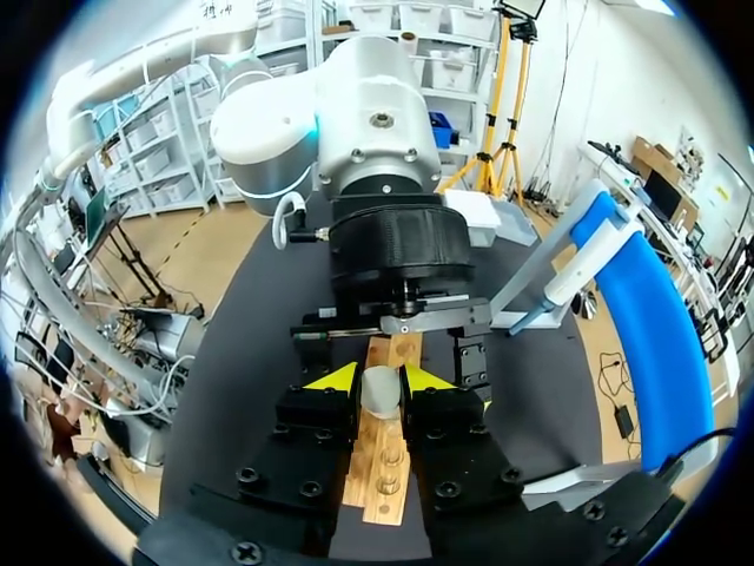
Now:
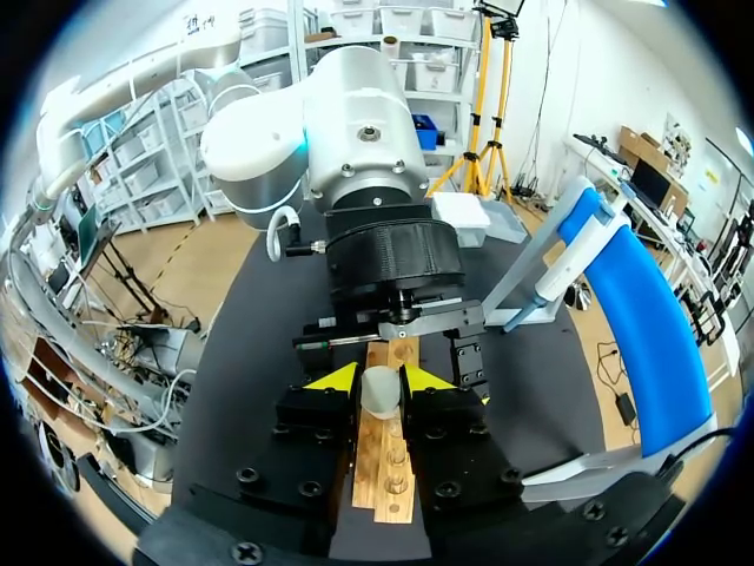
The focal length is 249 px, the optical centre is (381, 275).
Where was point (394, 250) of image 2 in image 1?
[400, 235]
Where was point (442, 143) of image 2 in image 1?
[456, 142]
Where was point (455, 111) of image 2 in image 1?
[470, 111]
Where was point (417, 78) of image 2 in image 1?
[434, 75]
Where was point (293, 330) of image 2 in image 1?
[293, 320]
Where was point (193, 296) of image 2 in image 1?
[198, 283]
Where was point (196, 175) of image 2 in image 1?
[207, 162]
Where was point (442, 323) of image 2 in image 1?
[447, 320]
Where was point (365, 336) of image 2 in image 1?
[366, 329]
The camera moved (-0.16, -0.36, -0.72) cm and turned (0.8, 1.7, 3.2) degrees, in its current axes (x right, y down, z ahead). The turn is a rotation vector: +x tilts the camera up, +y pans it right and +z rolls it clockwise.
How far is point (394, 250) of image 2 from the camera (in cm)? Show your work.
Same point in image 1: (400, 235)
Lens distortion: small
Without the rotation = (400, 235) rotated by (-0.8, -1.7, -3.2) degrees = (390, 238)
Disparity in y = 238 - 250 = -12 px
Pixels from centre = 238 - 275 = -37 px
Depth = (focal length * move down - pixels from centre * move ahead) / disparity = (249 * (-0.36) - (-37) * (-0.72)) / (-12) = (-89.64 - 26.64) / (-12) = -116.28 / (-12) = 9.7 cm
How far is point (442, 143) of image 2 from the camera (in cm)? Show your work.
Same point in image 1: (456, 142)
Lens distortion: too large to triangulate
Estimated depth ≈ 163.3 cm
